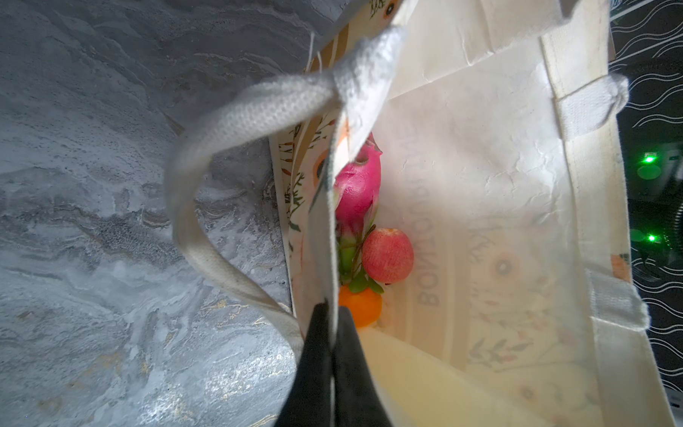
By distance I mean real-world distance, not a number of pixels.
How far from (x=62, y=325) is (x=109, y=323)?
3.1 cm

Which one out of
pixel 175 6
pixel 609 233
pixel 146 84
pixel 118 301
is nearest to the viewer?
pixel 609 233

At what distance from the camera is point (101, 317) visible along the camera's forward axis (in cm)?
23.0

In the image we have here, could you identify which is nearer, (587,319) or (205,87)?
(587,319)

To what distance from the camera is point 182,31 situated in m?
0.290

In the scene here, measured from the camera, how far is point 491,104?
0.225 metres

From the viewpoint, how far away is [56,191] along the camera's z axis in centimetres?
22.2

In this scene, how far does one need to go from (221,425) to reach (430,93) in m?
0.383

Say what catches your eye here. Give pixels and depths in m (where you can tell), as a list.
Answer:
- round orange (361, 306)
- pinkish-red apple (387, 255): 0.290 m
- white strap handle (232, 117)

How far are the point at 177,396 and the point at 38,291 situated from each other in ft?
0.482

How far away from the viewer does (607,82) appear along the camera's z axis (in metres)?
0.172

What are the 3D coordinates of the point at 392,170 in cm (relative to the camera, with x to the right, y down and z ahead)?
(6.4, -5.2, 32.0)

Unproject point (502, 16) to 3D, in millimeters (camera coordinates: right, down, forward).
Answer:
(96, -110, 147)

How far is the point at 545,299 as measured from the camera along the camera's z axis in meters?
0.250

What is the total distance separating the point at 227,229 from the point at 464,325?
0.919 ft

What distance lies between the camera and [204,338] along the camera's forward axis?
26.7 cm

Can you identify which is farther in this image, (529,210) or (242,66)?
(242,66)

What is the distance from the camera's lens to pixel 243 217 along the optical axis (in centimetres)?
29.8
